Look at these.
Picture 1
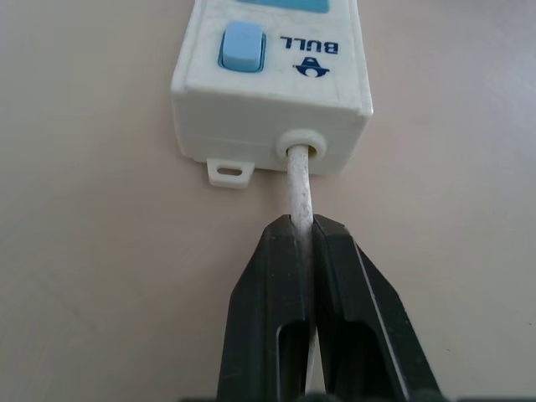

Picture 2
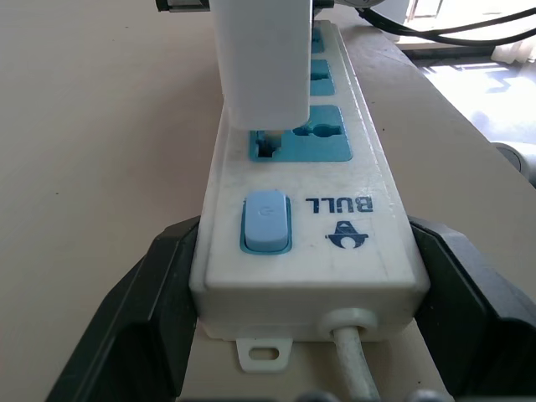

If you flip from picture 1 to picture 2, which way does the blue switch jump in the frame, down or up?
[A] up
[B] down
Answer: B
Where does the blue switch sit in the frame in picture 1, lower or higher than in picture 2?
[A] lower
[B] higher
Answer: B
